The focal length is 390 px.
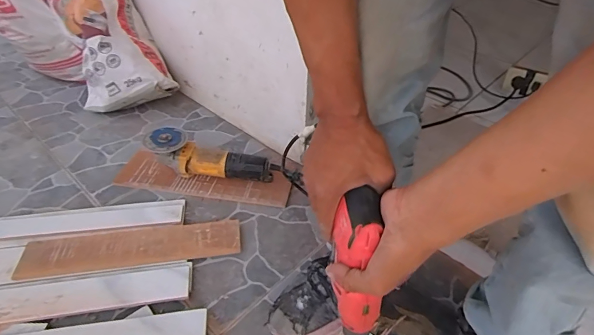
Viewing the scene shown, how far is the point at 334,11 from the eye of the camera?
33.3 cm

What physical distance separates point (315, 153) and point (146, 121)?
0.82 meters

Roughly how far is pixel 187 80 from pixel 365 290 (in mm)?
954

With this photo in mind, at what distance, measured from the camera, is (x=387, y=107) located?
0.43 metres

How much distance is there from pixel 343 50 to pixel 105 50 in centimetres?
86.6

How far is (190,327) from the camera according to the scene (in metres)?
0.62

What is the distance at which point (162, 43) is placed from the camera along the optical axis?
1150mm

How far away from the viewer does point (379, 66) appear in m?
0.39

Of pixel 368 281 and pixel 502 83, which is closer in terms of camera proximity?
pixel 368 281

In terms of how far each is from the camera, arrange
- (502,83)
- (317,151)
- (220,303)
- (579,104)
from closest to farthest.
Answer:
(579,104) → (317,151) → (220,303) → (502,83)

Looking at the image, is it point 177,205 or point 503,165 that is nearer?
point 503,165

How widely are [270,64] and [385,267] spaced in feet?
2.02

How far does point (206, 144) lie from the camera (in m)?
1.03

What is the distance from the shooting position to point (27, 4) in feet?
3.68

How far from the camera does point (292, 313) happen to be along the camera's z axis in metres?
0.61

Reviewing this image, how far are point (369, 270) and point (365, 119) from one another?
0.14 m

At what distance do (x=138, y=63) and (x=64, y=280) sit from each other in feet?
1.92

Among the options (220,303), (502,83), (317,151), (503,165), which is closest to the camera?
(503,165)

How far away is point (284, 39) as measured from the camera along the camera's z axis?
0.80 metres

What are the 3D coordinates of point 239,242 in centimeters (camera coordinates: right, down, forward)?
(-10.9, 14.2, 75.2)

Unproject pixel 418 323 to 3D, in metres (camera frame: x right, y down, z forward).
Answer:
(0.196, 0.251, 0.641)

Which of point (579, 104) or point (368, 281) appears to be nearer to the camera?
point (579, 104)

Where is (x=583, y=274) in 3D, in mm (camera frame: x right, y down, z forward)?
(254, 94, 348)
